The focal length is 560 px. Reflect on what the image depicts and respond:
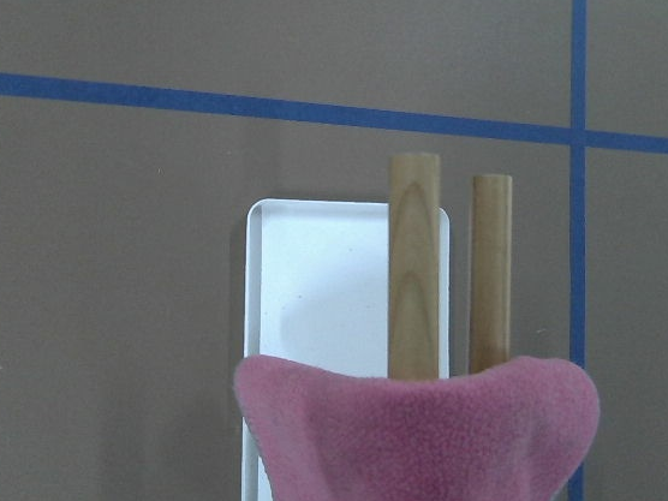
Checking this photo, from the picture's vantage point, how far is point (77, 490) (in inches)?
10.12

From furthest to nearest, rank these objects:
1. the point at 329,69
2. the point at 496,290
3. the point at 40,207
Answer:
the point at 329,69 > the point at 40,207 > the point at 496,290

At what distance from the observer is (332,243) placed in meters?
0.29

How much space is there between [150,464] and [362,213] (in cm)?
15.8

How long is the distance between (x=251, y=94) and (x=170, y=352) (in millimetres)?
132

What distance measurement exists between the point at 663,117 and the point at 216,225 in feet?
0.91

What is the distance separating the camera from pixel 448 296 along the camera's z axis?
0.30 meters

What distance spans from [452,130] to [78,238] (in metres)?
0.20

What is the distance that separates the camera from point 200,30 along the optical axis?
0.898 ft

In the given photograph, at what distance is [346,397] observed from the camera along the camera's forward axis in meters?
0.15

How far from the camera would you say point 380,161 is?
0.967 ft

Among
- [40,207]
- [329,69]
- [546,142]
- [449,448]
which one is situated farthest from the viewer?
[546,142]

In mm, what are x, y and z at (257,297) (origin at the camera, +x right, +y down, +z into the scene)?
(-38, 23, 277)

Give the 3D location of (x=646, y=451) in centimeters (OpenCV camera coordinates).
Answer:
(18.9, 12.1, 33.2)

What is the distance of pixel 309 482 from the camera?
0.522 feet

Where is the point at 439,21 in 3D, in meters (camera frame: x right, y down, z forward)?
(0.058, -0.126, 0.304)

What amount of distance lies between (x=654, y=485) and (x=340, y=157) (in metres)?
0.27

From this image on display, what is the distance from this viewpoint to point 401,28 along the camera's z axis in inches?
11.78

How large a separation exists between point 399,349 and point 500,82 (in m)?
0.21

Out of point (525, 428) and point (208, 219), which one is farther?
point (208, 219)

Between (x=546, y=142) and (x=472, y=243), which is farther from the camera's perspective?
(x=546, y=142)

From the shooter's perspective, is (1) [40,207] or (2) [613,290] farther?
(2) [613,290]

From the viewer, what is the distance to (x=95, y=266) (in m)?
0.26
